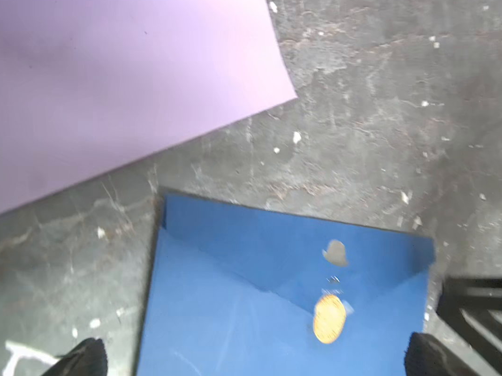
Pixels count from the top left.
Where is the envelope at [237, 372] left-right relative to the gripper fingers, and how far? Give it in metres. A rough figure will do. Answer: left: 0.01 m
Where is the purple sheet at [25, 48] left-right relative to the gripper fingers, and how far? Give it in metres. A rough figure will do. Answer: left: 0.09 m
Along the approach direction, how far is the purple sheet past the fingertips? Give it in metres. A rough figure will do. Answer: 0.06 m
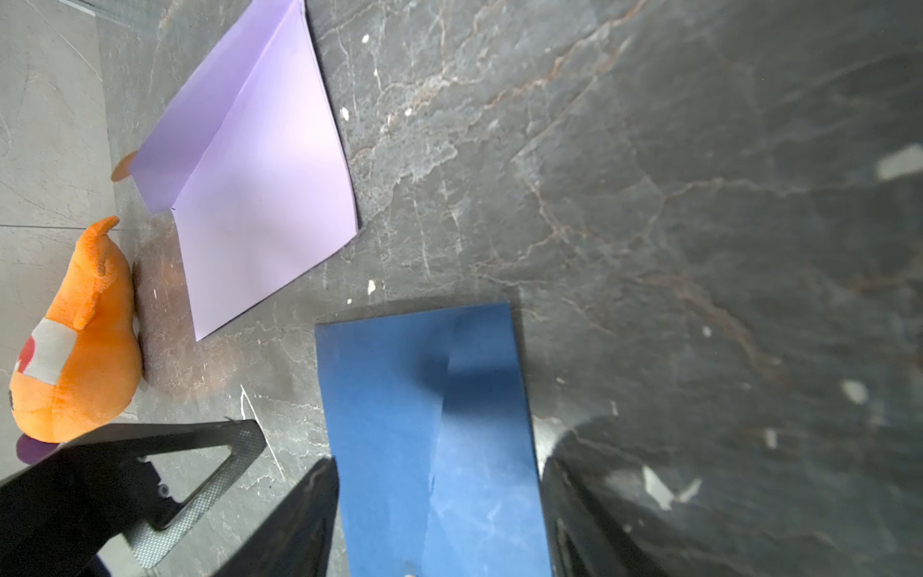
Where is the blue paper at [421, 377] left-right relative to the gripper fingers, and how far? Give it in metres. A rough figure will do. Answer: left: 0.01 m
Where is the purple sheet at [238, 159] left-right relative to the gripper fingers, and how far? Give it in metres. A rough figure will do. Answer: left: 0.12 m
Along the approach direction, how far is the purple sheet past the fingertips? Give it in metres. A rough figure will do. Answer: 0.14 m
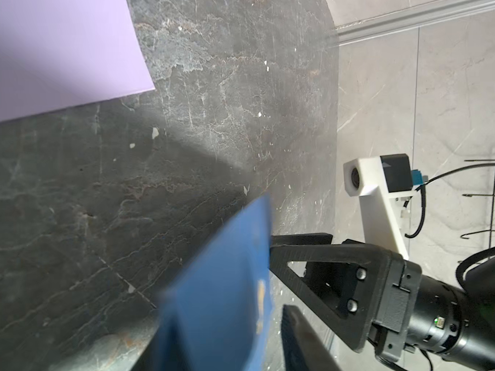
Where is the purple sheet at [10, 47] left-right relative to the gripper fingers, and how far? Give it in metres. A rough figure will do. Answer: left: 0.07 m
Along the approach direction, how far is the purple sheet past the fingertips? Give it in metres. A rough figure will do. Answer: 0.03 m
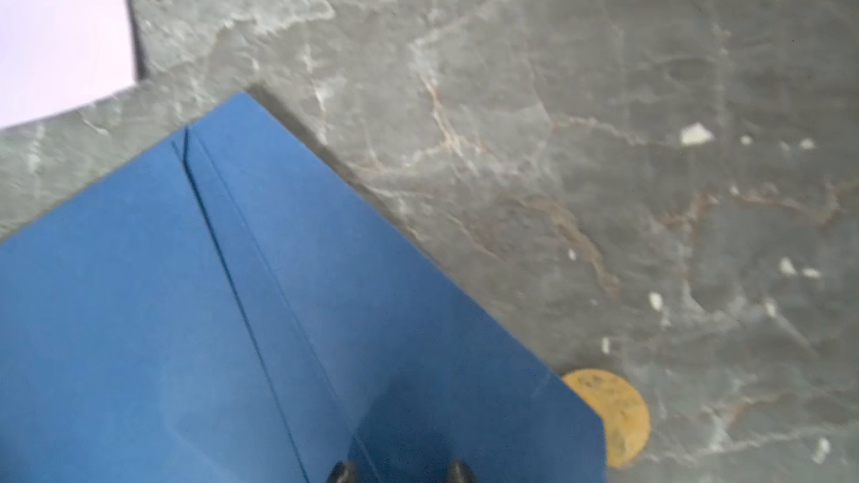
Where is the lilac sheet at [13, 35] left-right relative to the gripper fingers, and how far? Give it in metres. A rough figure will do. Answer: left: 0.10 m
Along the approach direction, how far is the lilac sheet past the fingertips? Give it in metres. A rough figure will do. Answer: 0.05 m
